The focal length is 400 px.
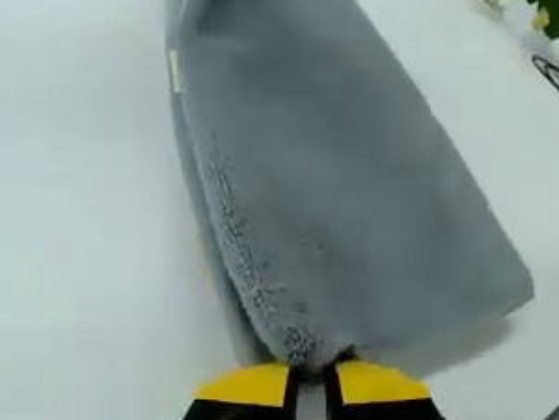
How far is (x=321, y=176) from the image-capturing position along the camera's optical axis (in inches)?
7.31

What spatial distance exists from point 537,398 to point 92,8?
0.381m

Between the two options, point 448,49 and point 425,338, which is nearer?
point 425,338

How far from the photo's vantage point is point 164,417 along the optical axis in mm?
122

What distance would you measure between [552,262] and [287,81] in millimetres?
240

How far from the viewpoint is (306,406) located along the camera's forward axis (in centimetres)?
14.1

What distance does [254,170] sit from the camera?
176mm

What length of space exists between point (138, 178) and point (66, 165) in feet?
0.118

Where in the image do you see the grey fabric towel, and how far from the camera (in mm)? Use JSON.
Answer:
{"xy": [341, 183], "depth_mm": 187}

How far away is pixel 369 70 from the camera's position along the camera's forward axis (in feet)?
0.839

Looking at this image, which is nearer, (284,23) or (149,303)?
(149,303)

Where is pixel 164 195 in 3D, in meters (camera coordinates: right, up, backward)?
(-0.052, 0.006, -0.174)

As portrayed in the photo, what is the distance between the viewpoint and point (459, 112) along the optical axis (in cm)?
32.8

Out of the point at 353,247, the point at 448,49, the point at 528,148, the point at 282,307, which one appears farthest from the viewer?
the point at 448,49

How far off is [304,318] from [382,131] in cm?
13.2

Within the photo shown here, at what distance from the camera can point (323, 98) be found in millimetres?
220

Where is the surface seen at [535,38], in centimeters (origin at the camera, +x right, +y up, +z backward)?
(55.4, 37.3, -67.4)

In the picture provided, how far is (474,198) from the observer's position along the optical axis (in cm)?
21.4
